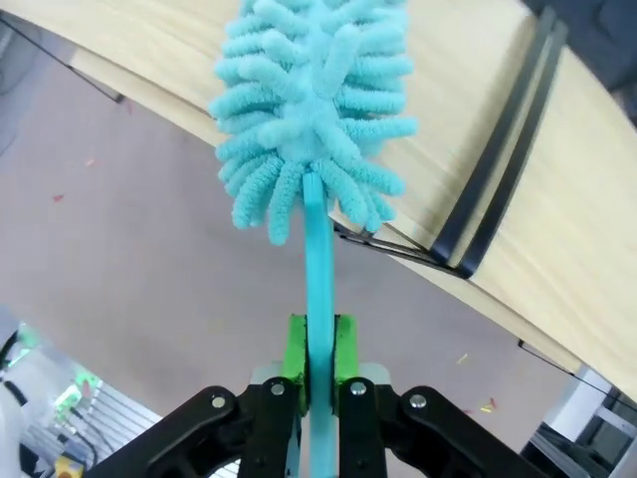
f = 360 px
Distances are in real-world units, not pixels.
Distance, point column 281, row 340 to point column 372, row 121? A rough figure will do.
470 mm.

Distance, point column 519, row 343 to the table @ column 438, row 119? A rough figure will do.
556 mm.

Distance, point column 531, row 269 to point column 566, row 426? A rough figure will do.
1417 mm.

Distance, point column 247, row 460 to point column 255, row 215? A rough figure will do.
84 mm.

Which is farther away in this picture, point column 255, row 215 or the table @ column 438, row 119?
The table @ column 438, row 119.

